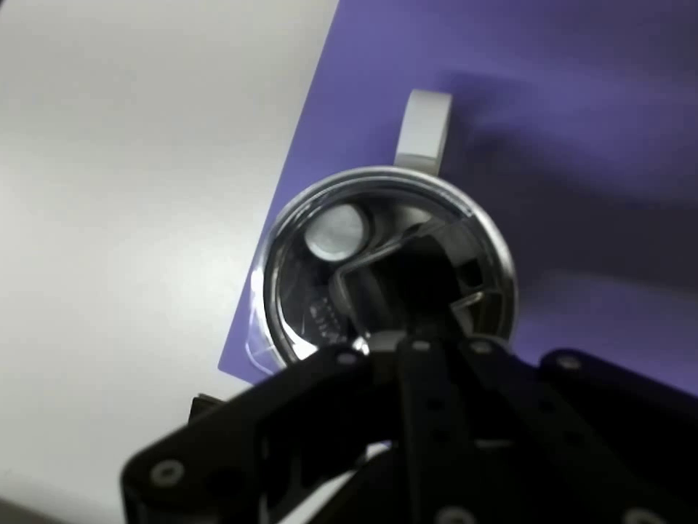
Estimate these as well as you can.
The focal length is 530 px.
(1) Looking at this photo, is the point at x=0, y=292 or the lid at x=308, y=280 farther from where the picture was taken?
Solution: the point at x=0, y=292
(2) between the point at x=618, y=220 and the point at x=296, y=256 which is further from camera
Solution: the point at x=618, y=220
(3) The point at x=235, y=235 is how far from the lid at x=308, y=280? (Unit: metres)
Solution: about 0.113 m
